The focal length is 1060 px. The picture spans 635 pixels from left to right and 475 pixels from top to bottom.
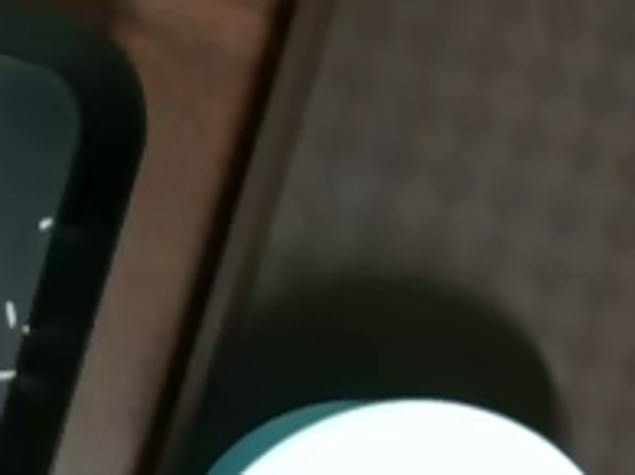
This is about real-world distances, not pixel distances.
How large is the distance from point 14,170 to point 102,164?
0.94 inches

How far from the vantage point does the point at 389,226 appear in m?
0.309

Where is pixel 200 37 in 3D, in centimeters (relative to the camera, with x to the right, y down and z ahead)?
(-3.2, -5.5, 28.8)

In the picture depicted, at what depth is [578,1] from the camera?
0.324 meters

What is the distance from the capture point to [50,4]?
0.272 metres

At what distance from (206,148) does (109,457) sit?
3.50 inches

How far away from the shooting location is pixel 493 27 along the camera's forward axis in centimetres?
31.5

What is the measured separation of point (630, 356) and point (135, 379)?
0.145 m

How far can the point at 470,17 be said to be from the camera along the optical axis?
0.313 m

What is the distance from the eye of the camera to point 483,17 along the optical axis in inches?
12.37

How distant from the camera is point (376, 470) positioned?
0.306m

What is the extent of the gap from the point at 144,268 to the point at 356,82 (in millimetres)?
78

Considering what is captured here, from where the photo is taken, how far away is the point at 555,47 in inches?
12.69

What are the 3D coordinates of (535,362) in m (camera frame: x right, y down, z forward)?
(0.059, 0.035, 0.328)

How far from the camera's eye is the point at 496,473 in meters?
0.296

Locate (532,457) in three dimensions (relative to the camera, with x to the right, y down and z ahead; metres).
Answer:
(0.050, 0.054, 0.284)
